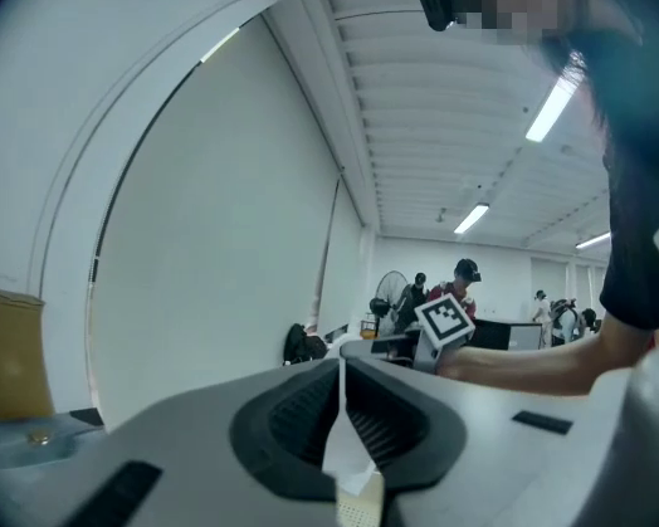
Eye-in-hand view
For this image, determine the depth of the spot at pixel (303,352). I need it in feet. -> 4
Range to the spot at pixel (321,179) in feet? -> 5
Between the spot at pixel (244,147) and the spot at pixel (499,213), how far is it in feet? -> 12
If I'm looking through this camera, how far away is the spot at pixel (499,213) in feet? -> 8
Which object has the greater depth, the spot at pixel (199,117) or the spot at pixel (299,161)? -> spot at pixel (299,161)
